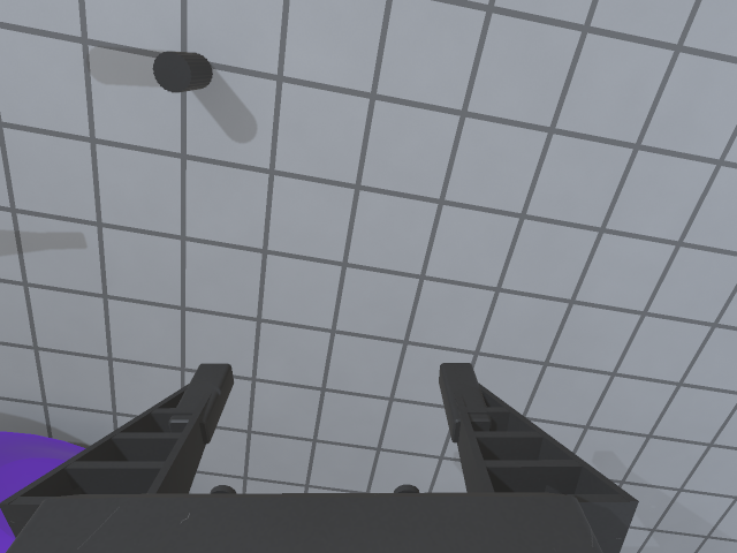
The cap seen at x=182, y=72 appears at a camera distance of 0.196 meters.
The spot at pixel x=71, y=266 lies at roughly 0.268 meters from the camera.
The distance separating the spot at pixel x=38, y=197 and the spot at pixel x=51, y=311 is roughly 0.074 meters.
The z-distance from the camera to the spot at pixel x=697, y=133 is 0.234 meters.
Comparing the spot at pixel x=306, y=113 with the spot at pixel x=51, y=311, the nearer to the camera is the spot at pixel x=306, y=113.
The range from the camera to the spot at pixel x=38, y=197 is 0.250 meters.
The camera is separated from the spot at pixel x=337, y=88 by 0.226 meters.
